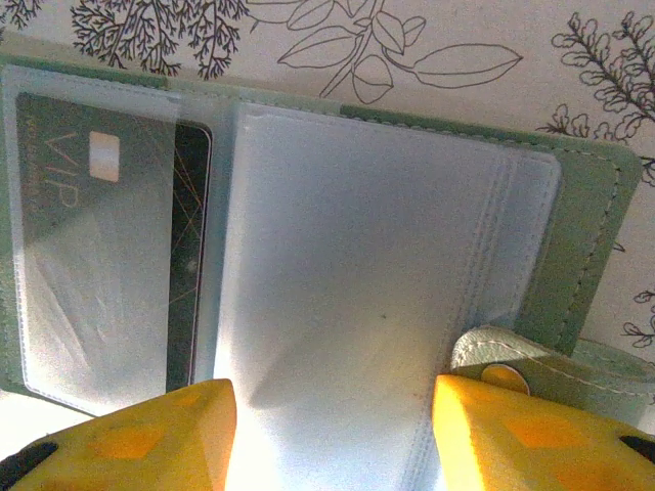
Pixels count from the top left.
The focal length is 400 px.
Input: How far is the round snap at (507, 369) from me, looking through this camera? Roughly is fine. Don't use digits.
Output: Eight centimetres.
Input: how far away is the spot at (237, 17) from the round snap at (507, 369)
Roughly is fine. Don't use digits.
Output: Ten centimetres.
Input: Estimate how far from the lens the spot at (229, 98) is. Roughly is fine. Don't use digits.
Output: Nine centimetres.
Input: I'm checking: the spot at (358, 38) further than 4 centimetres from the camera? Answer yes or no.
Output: Yes.
